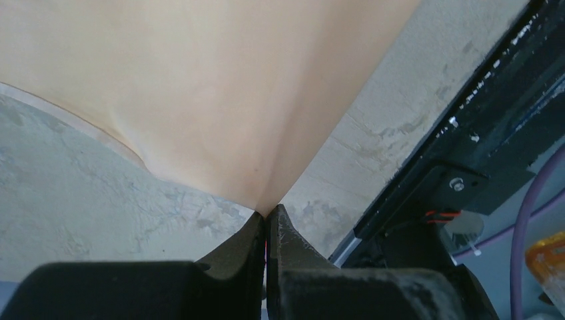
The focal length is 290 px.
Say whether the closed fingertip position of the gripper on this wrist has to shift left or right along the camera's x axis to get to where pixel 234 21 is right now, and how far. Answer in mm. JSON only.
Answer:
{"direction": "left", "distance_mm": 26}

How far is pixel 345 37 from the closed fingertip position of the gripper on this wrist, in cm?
12.5

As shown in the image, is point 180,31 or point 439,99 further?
point 439,99

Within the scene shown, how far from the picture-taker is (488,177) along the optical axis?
285 millimetres

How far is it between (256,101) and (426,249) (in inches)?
8.53

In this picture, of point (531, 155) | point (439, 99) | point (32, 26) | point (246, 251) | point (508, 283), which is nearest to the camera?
point (246, 251)

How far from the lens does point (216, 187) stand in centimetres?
25.8

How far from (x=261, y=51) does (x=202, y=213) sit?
0.183 m

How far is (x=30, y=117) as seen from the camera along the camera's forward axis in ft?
0.724

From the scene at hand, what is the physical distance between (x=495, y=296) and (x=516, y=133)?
13.45 inches

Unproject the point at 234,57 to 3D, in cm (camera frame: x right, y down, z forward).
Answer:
(-3.6, -7.2, 19.6)

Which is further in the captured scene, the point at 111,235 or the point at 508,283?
the point at 508,283

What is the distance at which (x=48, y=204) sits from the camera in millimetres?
279

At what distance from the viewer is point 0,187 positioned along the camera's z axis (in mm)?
262

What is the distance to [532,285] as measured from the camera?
429 millimetres

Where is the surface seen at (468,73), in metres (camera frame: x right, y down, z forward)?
(0.142, -0.070, 0.222)

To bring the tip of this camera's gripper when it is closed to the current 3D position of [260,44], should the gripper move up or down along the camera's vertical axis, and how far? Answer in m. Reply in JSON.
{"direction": "up", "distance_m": 0.104}

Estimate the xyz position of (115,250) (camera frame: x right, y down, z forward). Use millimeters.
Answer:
(-201, 102, 333)

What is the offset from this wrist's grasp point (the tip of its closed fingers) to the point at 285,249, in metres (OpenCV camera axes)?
(0.007, 0.002, -0.058)

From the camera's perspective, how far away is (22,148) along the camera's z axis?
9.35 inches

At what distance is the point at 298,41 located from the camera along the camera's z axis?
0.189 m

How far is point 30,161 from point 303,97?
24.2 centimetres

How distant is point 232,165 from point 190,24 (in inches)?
4.34

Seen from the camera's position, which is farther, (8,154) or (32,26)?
(8,154)

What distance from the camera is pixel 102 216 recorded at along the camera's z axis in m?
0.296

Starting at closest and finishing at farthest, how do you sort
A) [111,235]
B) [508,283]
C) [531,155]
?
1. [531,155]
2. [111,235]
3. [508,283]

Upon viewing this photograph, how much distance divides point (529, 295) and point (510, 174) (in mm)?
302
